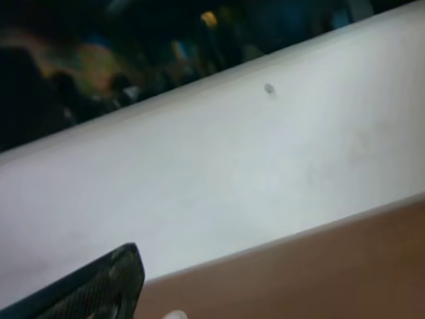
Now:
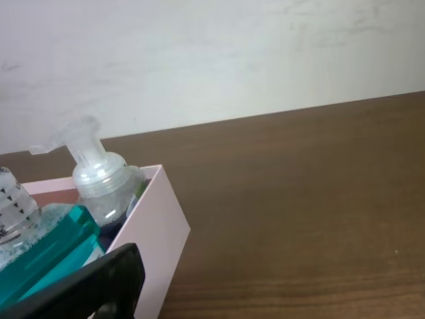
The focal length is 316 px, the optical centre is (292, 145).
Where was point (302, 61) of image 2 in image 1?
[309, 189]
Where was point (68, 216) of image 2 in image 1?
out of view
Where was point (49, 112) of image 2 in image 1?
hidden
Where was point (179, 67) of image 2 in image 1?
[207, 210]
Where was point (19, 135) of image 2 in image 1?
hidden
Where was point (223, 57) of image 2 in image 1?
[243, 197]
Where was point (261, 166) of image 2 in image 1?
[291, 298]
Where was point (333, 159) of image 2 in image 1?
[351, 284]
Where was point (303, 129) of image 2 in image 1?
[320, 251]
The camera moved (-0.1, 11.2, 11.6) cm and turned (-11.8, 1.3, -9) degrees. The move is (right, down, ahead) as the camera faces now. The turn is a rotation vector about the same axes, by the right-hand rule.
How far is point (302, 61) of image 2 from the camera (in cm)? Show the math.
In image 1: (309, 189)
Lens distortion: small
With the camera's turn undone = (309, 189) rotated by (11.8, -1.3, 9) degrees = (300, 125)
Disparity in y = 125 - 61 = 64 px
Pixels from centre = 125 - 145 = -20 px
Depth = (focal length · move down - pixels from centre · move ahead) / disparity = (316 · 11.2 - (-20) · 11.6) / 64 = (3539.2 - (-232)) / 64 = 3771.2 / 64 = 58.9 cm
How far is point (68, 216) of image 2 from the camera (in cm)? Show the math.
In image 1: out of view, so can't triangulate
Depth by eye ≈ 20.0 cm
